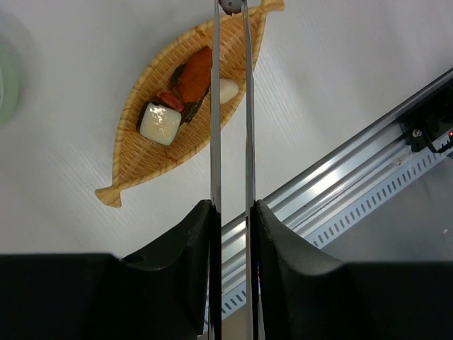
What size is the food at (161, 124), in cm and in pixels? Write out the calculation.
Real size ≈ 4.2 cm
Edges: (142, 117), (177, 131)
Apparent size = √((177 − 142)² + (131 − 117)²) = 38 px
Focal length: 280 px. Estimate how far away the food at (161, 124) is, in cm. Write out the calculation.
Distance = focal length × real size / apparent size = 280 × 4.2 / 38 = 30.9 cm
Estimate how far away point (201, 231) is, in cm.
10.1
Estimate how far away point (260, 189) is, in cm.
40.7
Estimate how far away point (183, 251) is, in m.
0.080
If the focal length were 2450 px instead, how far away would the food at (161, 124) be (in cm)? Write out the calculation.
Distance = focal length × real size / apparent size = 2450 × 4.2 / 38 = 270.8 cm
